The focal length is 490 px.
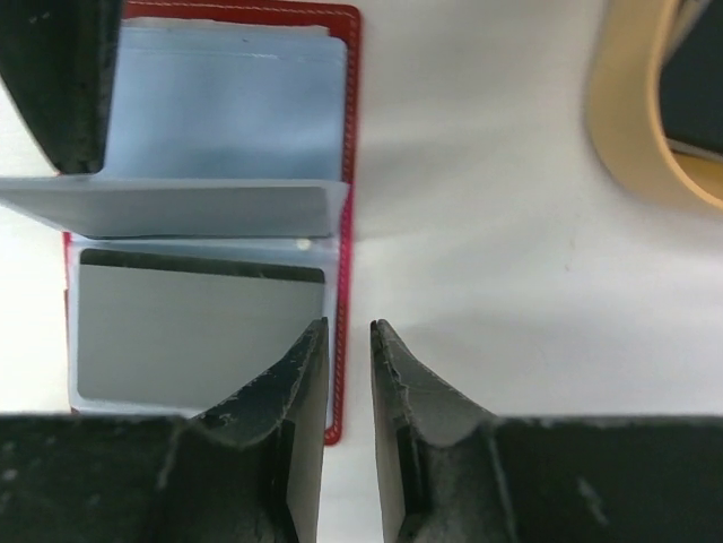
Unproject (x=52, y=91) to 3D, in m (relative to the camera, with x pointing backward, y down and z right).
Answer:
(-0.102, -0.038, -0.066)

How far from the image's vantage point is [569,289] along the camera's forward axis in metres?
0.18

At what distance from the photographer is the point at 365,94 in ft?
0.56

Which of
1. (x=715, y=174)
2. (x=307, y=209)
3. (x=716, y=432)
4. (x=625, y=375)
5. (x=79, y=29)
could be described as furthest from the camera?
(x=625, y=375)

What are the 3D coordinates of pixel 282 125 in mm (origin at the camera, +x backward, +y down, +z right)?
(-165, -50, -27)

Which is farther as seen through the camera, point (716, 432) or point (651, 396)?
point (651, 396)

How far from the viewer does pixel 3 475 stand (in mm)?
31

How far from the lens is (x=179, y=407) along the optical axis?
6.91 inches

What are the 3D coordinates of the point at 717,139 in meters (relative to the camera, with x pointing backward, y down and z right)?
(-0.149, -0.040, 0.108)

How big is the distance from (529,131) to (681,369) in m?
0.11

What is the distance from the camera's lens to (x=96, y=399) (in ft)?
0.56

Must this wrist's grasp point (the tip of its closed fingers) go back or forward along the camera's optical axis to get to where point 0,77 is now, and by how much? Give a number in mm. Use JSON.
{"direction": "back", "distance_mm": 43}

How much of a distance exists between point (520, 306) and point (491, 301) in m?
0.01

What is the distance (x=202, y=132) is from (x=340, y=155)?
0.05m

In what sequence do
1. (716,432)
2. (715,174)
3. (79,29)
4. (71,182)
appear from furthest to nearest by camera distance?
1. (715,174)
2. (71,182)
3. (79,29)
4. (716,432)

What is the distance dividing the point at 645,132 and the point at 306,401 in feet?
0.38

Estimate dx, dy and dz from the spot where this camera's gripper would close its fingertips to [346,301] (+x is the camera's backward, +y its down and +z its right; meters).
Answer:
(-0.032, -0.006, -0.002)

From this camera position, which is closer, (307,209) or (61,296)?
(307,209)

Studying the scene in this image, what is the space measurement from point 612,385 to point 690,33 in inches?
4.87

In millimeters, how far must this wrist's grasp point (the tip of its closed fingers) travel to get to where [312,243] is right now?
38

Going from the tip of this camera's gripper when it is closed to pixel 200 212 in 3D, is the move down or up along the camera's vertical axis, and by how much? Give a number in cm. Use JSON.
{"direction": "up", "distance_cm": 3.4}

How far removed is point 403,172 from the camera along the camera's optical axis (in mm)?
174

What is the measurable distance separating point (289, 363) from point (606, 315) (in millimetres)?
135

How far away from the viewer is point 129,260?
16.8cm

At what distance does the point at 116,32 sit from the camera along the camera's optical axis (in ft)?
0.32

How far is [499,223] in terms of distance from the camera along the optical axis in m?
0.18

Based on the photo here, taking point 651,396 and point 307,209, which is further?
point 651,396
